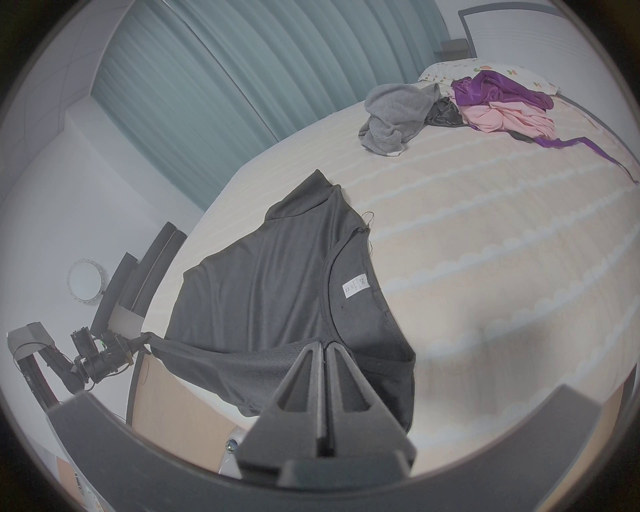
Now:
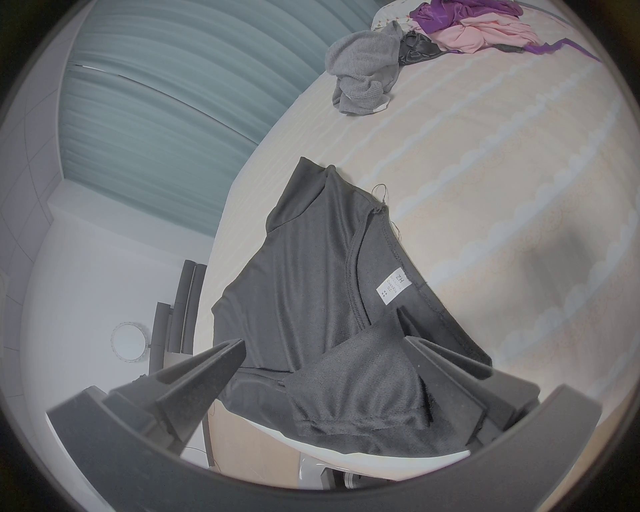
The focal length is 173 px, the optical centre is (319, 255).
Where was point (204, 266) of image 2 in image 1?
[183, 234]
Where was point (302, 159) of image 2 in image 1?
[317, 171]
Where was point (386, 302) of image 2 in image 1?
[347, 296]
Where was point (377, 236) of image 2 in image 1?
[354, 248]
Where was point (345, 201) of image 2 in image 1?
[340, 216]
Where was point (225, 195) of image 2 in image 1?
[229, 175]
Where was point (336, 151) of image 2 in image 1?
[346, 174]
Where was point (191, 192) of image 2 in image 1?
[198, 159]
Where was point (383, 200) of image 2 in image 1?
[368, 224]
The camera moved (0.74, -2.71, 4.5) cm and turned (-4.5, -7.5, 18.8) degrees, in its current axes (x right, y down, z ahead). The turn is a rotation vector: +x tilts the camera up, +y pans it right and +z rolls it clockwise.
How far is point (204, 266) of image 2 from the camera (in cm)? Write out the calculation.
In image 1: (183, 234)
Lens distortion: too large to triangulate
Estimated depth ≈ 209.3 cm
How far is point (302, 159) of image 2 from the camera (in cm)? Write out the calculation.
In image 1: (317, 171)
Lens distortion: too large to triangulate
Estimated depth ≈ 28.5 cm
